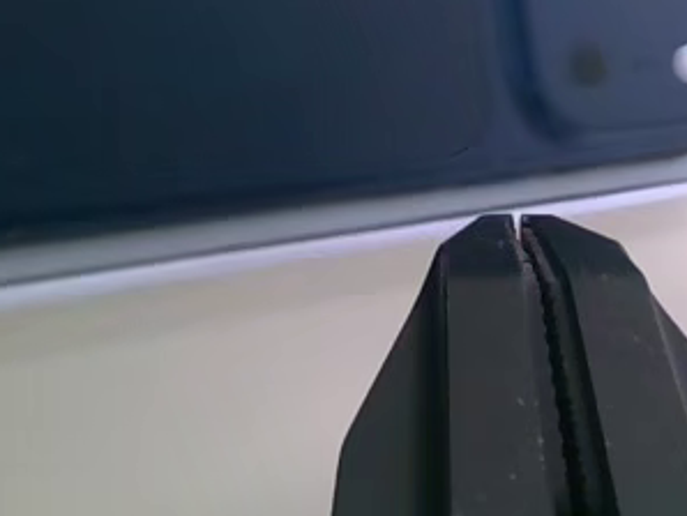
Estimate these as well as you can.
| Euclidean point (x=669, y=372)–point (x=10, y=222) (centimetres) | 7.4 |
| depth of point (x=570, y=374) (centimetres) | 6.9 |
| further back: point (x=669, y=372) or point (x=118, y=233) | point (x=118, y=233) |
| point (x=549, y=420) depth (centimetres) | 6.7 |
| distant one of point (x=393, y=180), point (x=404, y=491) | point (x=393, y=180) |
| viewer distance to point (x=10, y=222) (centimetres) | 10.7 |
